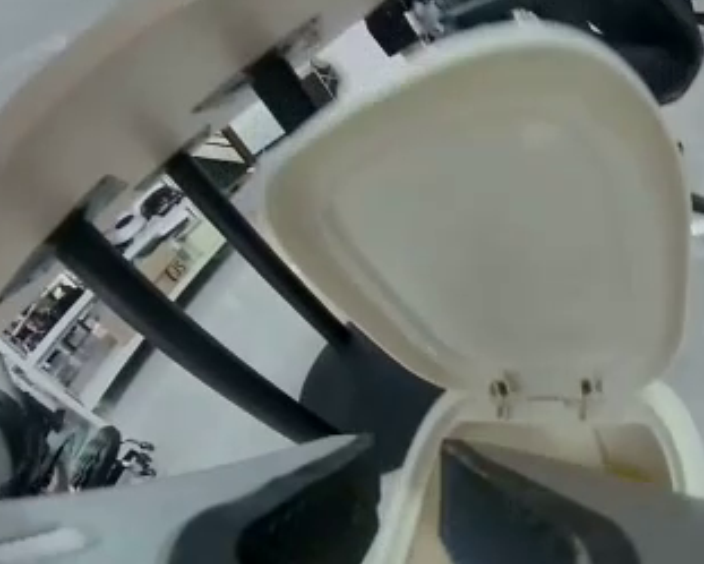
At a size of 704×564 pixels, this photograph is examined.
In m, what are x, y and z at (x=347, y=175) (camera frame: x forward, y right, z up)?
(0.147, -0.003, 0.047)

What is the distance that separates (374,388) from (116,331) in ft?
7.751

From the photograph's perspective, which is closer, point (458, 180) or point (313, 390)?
point (458, 180)

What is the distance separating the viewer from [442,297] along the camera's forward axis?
191mm

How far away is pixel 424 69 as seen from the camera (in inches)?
3.95

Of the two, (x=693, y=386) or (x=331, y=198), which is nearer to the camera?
(x=331, y=198)

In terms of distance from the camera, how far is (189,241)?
267.2 centimetres

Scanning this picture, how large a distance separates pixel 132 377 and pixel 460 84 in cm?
298.8

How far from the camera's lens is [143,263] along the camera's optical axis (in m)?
2.410

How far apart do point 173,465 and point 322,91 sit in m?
5.086

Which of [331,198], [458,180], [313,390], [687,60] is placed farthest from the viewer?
[313,390]

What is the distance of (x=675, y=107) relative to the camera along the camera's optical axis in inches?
32.25

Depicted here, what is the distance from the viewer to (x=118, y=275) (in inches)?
18.27

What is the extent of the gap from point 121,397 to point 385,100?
9.624ft

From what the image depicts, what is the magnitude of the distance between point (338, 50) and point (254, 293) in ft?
14.912

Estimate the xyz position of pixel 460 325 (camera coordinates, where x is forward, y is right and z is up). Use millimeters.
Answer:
(202, 66, -27)

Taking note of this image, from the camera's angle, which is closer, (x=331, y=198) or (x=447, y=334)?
(x=331, y=198)

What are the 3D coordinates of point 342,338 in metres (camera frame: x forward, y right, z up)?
(1.053, -0.030, -0.174)

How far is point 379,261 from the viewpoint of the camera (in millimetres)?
183

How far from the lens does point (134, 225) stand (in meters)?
2.482

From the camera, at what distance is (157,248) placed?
8.212 ft

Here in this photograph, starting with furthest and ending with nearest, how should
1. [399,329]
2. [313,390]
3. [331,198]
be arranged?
1. [313,390]
2. [399,329]
3. [331,198]

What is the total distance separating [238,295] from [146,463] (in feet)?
3.430
